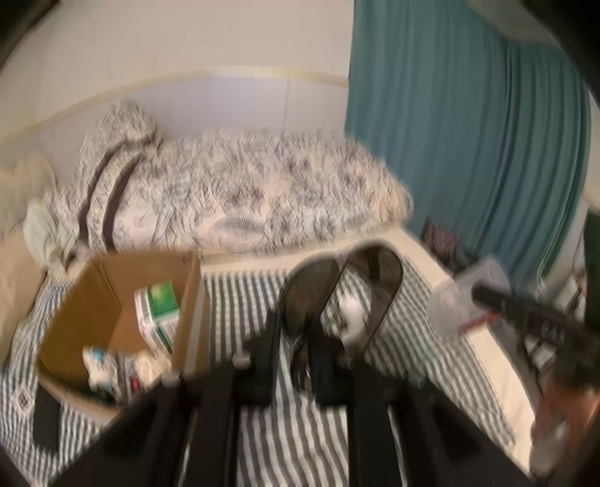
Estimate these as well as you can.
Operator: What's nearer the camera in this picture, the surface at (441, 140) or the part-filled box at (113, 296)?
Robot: The part-filled box at (113, 296).
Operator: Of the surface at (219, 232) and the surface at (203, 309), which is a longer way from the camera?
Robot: The surface at (219, 232).
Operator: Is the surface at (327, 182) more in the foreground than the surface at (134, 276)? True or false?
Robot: False.
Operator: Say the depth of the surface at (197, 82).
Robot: 86.3 centimetres.
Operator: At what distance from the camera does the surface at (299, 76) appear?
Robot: 93.1 centimetres.
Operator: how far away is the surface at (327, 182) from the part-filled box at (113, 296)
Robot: 64.4 centimetres.
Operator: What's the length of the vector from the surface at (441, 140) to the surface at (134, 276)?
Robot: 185.9 centimetres.
